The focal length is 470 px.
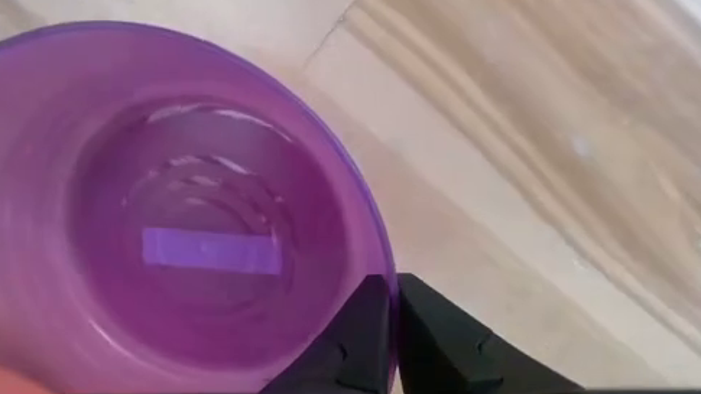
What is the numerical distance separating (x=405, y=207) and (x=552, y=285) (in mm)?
53

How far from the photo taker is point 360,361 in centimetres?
6.4

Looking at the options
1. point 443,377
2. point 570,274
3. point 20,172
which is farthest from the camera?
point 570,274

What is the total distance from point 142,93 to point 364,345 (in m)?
0.09

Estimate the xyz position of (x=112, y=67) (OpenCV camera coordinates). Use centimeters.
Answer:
(-5.8, -3.1, 11.4)

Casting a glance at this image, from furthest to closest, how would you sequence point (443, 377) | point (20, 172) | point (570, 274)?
point (570, 274)
point (20, 172)
point (443, 377)

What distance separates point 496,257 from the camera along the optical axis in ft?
0.47

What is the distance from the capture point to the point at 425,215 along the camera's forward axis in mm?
142

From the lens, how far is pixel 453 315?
8.1 centimetres

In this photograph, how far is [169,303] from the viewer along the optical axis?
0.14 m

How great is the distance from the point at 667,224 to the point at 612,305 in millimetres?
30

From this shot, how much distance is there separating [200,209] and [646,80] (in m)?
0.13

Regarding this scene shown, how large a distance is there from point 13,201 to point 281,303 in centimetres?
7.7

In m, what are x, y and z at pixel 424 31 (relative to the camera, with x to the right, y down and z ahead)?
(0.020, -0.046, 0.130)

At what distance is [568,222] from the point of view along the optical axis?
140 millimetres

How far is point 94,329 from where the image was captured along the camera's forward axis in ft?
0.45

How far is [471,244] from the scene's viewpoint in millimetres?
143

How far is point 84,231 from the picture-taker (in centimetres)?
13.5

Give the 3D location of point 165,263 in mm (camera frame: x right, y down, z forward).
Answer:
(-56, 20, 141)

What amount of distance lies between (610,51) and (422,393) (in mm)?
107

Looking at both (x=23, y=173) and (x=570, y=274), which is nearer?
(x=23, y=173)

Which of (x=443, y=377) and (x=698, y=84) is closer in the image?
(x=443, y=377)
